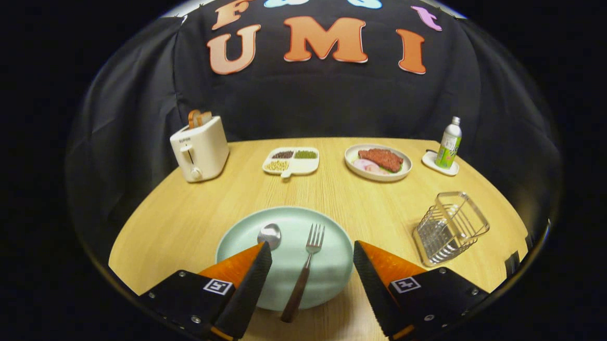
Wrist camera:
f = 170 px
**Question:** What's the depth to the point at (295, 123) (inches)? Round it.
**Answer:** About 30 inches

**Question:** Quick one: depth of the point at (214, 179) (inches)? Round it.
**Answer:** About 18 inches

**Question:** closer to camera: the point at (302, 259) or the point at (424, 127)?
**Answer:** The point at (302, 259)

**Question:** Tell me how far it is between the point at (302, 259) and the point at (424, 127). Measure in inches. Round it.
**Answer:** About 35 inches

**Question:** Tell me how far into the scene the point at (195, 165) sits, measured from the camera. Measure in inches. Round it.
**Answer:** About 16 inches

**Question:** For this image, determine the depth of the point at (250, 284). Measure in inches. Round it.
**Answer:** About 3 inches

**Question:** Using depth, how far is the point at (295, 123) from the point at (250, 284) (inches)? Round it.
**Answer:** About 30 inches

